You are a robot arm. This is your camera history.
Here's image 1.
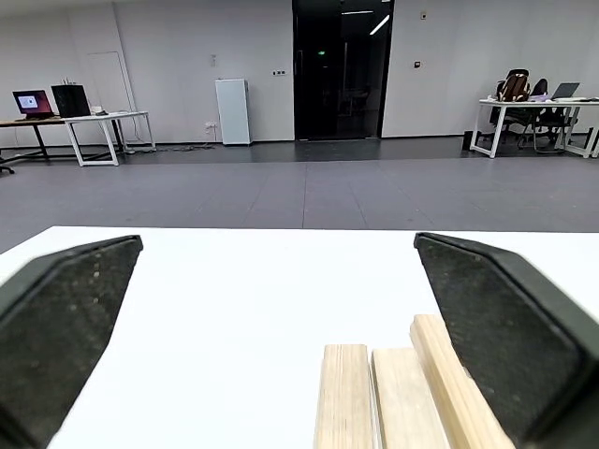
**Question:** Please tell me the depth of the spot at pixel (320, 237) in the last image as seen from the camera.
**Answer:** Roughly 51 cm

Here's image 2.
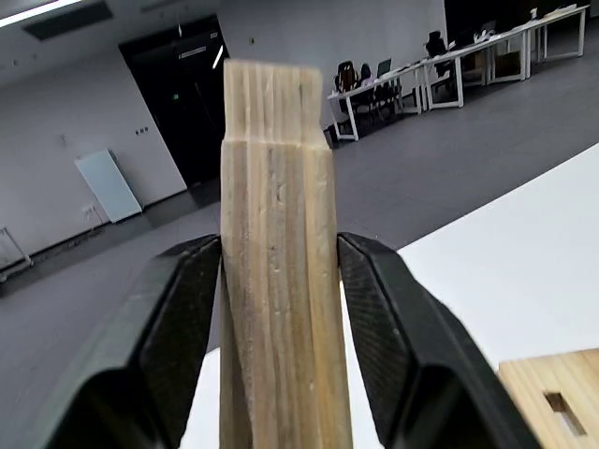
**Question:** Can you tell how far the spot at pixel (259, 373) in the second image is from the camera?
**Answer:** Roughly 9 cm

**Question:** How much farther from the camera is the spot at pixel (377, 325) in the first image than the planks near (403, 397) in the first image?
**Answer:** Roughly 9 cm

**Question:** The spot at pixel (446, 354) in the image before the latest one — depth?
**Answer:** Roughly 26 cm

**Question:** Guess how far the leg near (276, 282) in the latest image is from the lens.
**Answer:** Roughly 9 cm

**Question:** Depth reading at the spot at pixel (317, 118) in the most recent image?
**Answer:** Roughly 11 cm

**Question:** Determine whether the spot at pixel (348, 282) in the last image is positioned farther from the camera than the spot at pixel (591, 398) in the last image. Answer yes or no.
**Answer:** No

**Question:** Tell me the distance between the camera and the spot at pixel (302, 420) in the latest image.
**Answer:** Roughly 9 cm

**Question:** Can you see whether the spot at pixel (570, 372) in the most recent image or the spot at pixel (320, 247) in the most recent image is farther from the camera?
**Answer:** The spot at pixel (570, 372) in the most recent image

